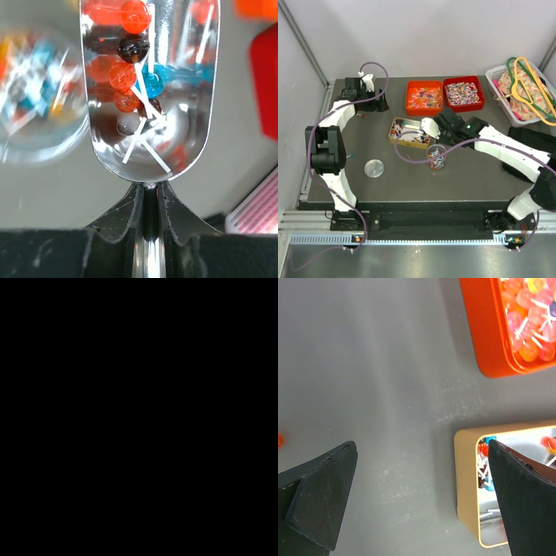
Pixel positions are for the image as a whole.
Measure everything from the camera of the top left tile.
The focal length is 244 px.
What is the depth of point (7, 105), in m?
0.231
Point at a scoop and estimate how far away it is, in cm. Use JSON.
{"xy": [149, 124], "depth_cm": 11.7}
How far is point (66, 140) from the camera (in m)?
0.273
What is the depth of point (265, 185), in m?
0.472
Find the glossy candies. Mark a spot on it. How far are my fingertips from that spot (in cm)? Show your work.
Where the fingertips would meet: pixel (152, 183), depth: about 14.9 cm
Glossy candies: pixel (122, 73), depth: about 10.8 cm
Ahead = object depth - fingertip depth = 10.8 - 14.9 = -4.1 cm
Right of the fingertips: about -1.2 cm
Down from the fingertips: about -5.5 cm
Distance = sqrt(ahead^2 + right^2 + down^2) = sqrt((-4.1)^2 + (-1.2)^2 + (-5.5)^2) = 7.0 cm
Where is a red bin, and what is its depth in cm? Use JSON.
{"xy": [273, 105], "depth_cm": 36.1}
